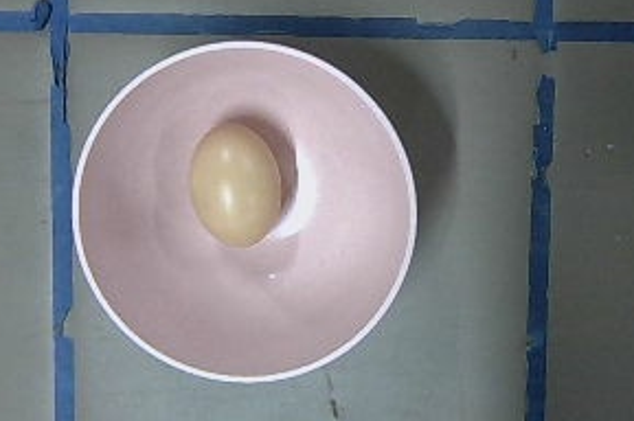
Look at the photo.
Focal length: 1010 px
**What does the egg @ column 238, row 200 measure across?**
I'd put it at 1.7 inches.

